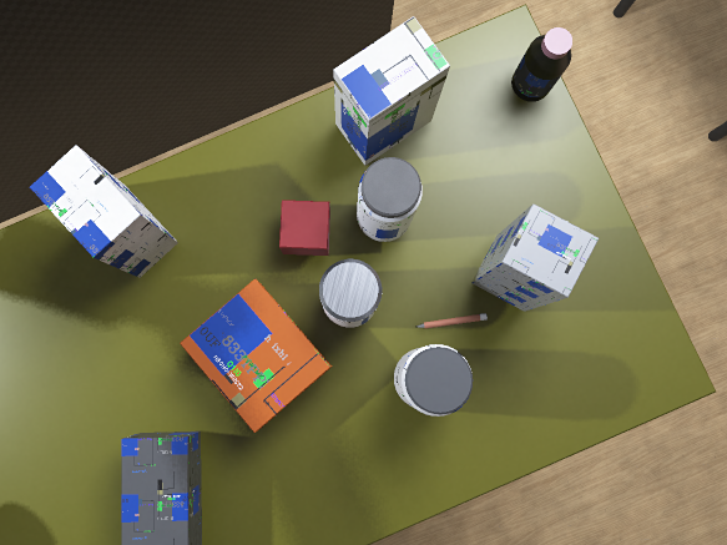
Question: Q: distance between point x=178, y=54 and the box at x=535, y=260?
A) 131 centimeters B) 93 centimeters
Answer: B

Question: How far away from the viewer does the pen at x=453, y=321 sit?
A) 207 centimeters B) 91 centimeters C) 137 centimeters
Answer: B

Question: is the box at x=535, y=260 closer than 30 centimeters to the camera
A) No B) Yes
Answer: A

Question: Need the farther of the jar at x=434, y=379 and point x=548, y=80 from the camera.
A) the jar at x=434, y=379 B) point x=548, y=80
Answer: B

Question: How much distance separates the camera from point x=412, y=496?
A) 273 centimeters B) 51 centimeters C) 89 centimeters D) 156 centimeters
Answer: C

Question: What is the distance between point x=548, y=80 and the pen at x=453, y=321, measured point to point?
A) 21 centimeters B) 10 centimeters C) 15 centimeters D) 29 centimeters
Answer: D

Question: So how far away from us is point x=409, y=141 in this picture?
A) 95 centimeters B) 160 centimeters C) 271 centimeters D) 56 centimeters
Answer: A

